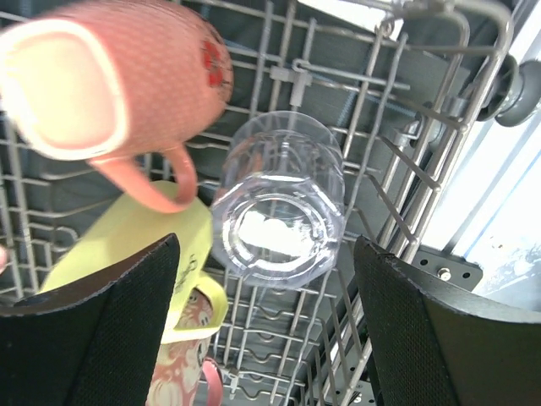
1. If the camera were focused on the pink mug at (110, 82), would switching to the yellow mug at (128, 227) mean focusing nearer?
No
2. In standard image coordinates, is the x value of the yellow mug at (128, 227) less than half the image width?
Yes
